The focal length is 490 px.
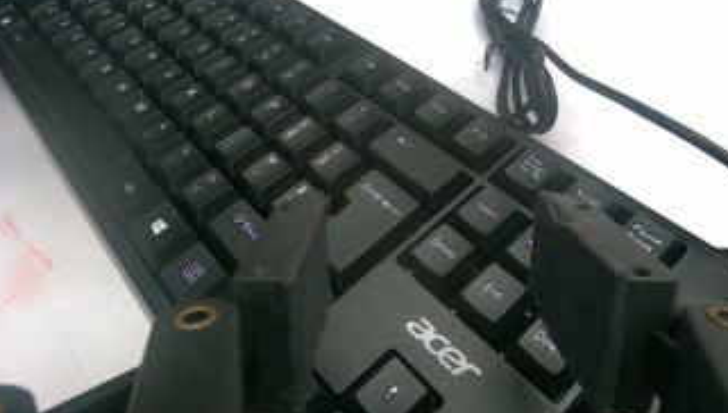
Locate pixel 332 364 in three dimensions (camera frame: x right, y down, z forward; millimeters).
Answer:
(-8, 41, 130)

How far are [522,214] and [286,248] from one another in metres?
0.091

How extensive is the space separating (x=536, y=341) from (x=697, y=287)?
0.048 m

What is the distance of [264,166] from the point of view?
0.562 ft

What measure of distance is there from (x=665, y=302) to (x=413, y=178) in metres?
0.097

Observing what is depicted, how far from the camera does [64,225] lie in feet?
0.642

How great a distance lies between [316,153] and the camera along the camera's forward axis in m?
0.175

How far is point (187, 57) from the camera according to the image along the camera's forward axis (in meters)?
0.219

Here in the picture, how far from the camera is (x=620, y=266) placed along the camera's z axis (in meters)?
0.070

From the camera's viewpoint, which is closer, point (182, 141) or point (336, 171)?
point (336, 171)

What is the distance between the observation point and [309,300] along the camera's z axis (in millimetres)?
82

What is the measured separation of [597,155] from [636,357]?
128mm

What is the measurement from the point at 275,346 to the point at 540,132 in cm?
14.2

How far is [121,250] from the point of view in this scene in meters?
0.166

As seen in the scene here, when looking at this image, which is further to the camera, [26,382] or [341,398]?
[26,382]

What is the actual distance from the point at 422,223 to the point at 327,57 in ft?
0.301

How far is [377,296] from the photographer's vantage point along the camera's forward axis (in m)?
0.141

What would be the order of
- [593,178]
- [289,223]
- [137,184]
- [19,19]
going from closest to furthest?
[289,223], [593,178], [137,184], [19,19]

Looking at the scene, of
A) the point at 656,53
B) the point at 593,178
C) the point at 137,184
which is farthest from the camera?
the point at 656,53

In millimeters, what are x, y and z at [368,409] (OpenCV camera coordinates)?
(1, 49, 120)

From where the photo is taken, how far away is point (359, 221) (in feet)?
0.498

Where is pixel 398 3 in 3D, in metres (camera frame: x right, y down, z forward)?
(0.019, -0.109, 0.264)

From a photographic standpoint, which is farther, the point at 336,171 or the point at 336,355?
the point at 336,171
